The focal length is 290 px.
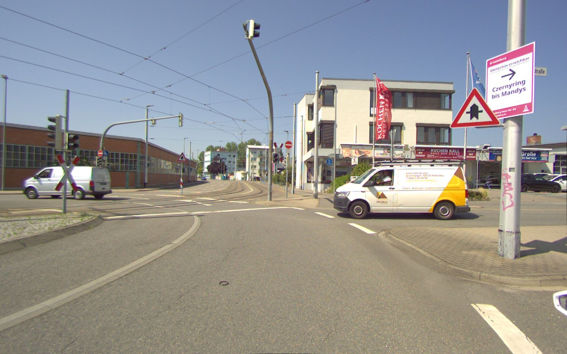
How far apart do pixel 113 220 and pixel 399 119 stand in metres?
28.7

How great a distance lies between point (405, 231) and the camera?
7.64 metres

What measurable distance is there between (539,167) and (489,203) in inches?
971

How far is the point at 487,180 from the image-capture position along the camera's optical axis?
3173cm

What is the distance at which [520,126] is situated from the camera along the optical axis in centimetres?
532

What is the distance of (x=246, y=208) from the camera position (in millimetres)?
12589

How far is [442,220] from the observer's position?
9623mm

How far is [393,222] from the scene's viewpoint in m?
9.65

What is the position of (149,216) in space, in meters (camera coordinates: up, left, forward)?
(-1.17, 4.42, 9.46)

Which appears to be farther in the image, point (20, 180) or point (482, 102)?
point (20, 180)

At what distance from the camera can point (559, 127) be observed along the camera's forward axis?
49.8m

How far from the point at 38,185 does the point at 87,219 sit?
45.1ft

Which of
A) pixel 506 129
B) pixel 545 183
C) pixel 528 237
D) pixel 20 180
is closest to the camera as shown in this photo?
pixel 506 129

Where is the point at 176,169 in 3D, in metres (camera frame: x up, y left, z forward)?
(1.86, 21.38, 56.94)

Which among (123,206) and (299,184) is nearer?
(123,206)

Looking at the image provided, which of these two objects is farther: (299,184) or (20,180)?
(299,184)

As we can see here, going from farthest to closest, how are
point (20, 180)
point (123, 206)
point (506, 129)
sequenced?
point (20, 180)
point (123, 206)
point (506, 129)

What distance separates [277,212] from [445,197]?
622 cm

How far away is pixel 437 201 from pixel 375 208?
2187 mm

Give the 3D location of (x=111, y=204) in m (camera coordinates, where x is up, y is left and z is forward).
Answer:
(-1.18, 8.54, 14.22)

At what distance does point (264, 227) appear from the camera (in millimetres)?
8300

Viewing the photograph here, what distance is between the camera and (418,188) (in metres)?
10.5

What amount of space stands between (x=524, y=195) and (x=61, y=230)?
2367 centimetres
